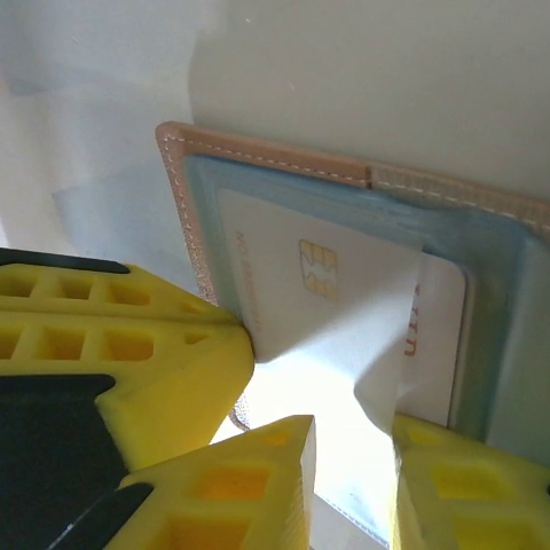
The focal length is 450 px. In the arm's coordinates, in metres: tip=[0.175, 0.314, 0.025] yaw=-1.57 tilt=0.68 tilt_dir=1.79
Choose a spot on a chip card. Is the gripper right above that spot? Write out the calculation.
Chip card: at (311, 288)
Going straight down, the gripper lands at: (365, 419)
Gap right in the image ≈ -0.015 m
Gap up in the image ≈ 0.029 m
Image right, in the arm's axes = (cos(yaw), sin(yaw)) = (cos(-1.57), sin(-1.57)) = (0.001, -1.000)
Image up, in the arm's axes = (-sin(yaw), cos(yaw)) = (1.000, 0.001)
Move = gap right × image right + gap up × image up = -0.015 × (0.001, -1.000) + 0.029 × (1.000, 0.001) = (0.029, 0.015) m
Target = tip + move = (0.175, 0.314) + (0.029, 0.015) = (0.204, 0.329) m
Length of the move = √(0.029² + 0.015²) = 0.033 m
Lined up (within 0.02 m)? 0.033 ≥ 0.02, so no
